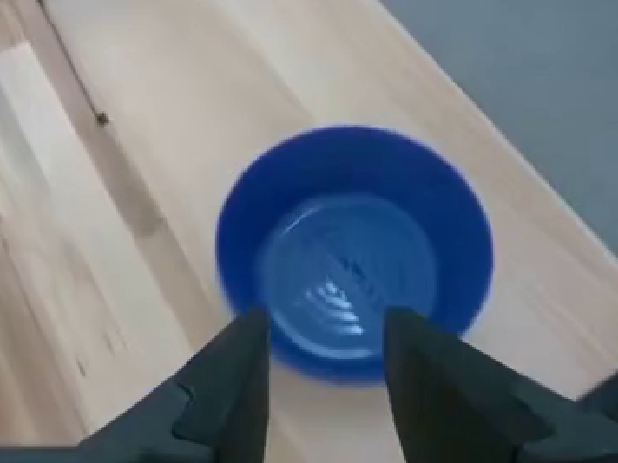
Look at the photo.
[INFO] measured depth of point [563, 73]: 1697 mm
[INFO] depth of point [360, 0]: 389 mm
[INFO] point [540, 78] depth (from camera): 1688 mm
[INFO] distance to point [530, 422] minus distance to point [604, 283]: -240 mm
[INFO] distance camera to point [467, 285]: 254 mm
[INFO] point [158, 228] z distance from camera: 481 mm
